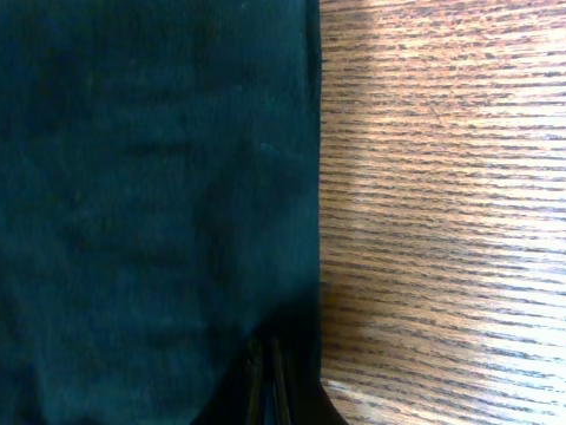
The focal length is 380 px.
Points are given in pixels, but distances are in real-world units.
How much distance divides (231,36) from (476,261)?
75 mm

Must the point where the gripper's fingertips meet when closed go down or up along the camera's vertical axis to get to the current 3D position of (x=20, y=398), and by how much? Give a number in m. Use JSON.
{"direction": "down", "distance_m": 0.029}

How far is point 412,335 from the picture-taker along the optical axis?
0.292ft

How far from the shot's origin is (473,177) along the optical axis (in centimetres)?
8.0

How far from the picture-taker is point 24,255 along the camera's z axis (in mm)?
117

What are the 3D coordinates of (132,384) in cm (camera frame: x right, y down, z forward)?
(-4.5, 5.2, 11.4)

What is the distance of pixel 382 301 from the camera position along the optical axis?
0.090 meters

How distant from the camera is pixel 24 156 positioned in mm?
111

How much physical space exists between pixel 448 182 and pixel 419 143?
0.034ft

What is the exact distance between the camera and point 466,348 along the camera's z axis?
8.5 centimetres

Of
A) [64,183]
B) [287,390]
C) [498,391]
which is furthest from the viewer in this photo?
[64,183]

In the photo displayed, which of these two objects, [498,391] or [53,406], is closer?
[498,391]

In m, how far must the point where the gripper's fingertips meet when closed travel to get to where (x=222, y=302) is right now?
0.020

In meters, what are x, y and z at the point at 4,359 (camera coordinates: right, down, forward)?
(-0.094, 0.050, 0.126)

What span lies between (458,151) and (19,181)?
0.120 meters

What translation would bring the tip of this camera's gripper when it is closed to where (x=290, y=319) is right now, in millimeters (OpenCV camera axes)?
(4, -7, 4)

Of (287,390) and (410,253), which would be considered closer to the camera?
(287,390)

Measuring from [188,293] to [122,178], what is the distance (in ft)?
0.120

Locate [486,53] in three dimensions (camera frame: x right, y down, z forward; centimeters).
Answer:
(4.0, -3.1, 7.6)

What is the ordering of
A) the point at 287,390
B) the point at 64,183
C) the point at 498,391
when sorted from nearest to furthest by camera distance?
the point at 287,390
the point at 498,391
the point at 64,183

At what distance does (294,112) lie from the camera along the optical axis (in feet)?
0.296

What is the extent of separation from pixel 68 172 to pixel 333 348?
0.088 meters

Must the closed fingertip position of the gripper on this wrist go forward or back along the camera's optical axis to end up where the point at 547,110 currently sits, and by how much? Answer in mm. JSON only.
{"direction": "back", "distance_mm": 21}

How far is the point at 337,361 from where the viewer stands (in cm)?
9.6

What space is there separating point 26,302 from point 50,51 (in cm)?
7.7

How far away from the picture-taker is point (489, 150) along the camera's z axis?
0.078 m

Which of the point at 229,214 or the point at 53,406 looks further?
the point at 53,406
